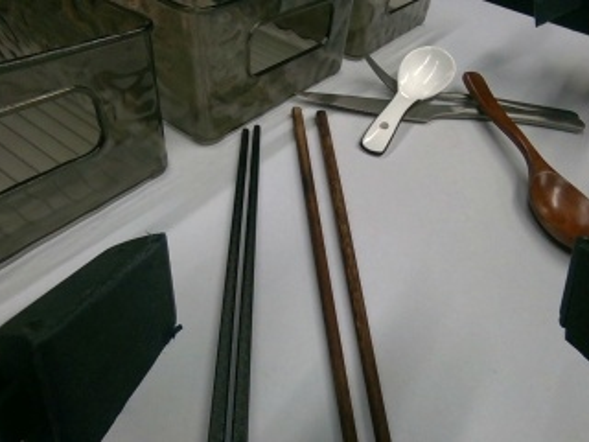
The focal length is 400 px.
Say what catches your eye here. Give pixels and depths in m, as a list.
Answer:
- brown chopsticks (324,267): 0.185 m
- black chopsticks (238,277): 0.183 m

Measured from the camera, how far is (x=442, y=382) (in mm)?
158

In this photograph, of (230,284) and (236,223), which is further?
(236,223)

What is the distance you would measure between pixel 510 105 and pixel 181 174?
10.13 inches

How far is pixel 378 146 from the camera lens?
25.0 cm

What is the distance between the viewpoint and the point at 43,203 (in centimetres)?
17.5

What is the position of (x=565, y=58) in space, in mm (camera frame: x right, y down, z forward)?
(288, -173, 397)

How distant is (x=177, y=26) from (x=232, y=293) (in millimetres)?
127

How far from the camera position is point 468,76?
11.98 inches

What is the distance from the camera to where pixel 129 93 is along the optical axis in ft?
0.588

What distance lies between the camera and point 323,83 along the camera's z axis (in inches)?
12.02

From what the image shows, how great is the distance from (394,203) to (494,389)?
0.107 metres

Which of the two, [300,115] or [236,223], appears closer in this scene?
[236,223]

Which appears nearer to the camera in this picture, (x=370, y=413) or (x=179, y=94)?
(x=370, y=413)

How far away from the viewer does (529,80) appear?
1.154 ft

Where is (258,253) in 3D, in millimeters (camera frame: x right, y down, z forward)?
(-17, 15, 194)

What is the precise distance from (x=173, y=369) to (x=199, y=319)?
0.071ft

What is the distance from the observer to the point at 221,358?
156 millimetres
